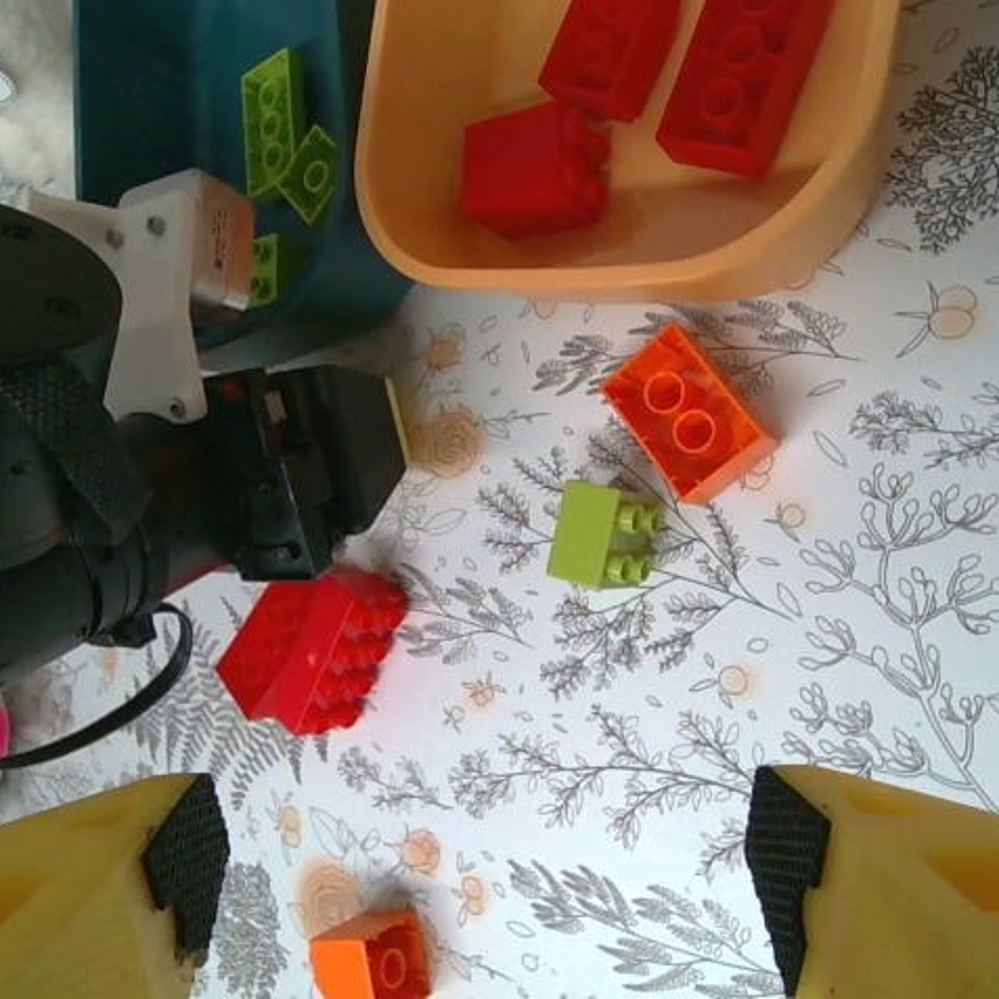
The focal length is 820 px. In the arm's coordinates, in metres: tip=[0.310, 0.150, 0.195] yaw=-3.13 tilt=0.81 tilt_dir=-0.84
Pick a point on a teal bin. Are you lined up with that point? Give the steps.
Teal bin: pixel (162, 57)
Spot straight below the gripper: (828, 679)
Gap right in the image ≈ -0.280 m
Gap up in the image ≈ 0.297 m
Image right, in the arm's axes = (cos(yaw), sin(yaw)) = (cos(-3.13), sin(-3.13)) = (-1.000, -0.012)
Image up, in the arm's axes = (-sin(yaw), cos(yaw)) = (0.012, -1.000)
Move = gap right · image right + gap up · image up = -0.280 · (-1.000, -0.012) + 0.297 · (0.012, -1.000) = (0.284, -0.294) m
Target = tip + move = (0.310, 0.150) + (0.284, -0.294) = (0.594, -0.144) m
Distance to move = √(0.284² + (-0.294)²) = 0.409 m
Lined up (within 0.02 m)? 0.409 ≥ 0.02, so no
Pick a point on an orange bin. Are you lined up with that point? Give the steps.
Orange bin: pixel (683, 233)
Spot straight below the gripper: (828, 679)
Gap right in the image ≈ -0.032 m
Gap up in the image ≈ 0.145 m
Image right, in the arm's axes = (cos(yaw), sin(yaw)) = (cos(-3.13), sin(-3.13)) = (-1.000, -0.012)
Image up, in the arm's axes = (-sin(yaw), cos(yaw)) = (0.012, -1.000)
Move = gap right · image right + gap up · image up = -0.032 · (-1.000, -0.012) + 0.145 · (0.012, -1.000) = (0.034, -0.145) m
Target = tip + move = (0.310, 0.150) + (0.034, -0.145) = (0.344, 0.005) m
Distance to move = √(0.034² + (-0.145)²) = 0.149 m
Lined up (within 0.02 m)? 0.149 ≥ 0.02, so no
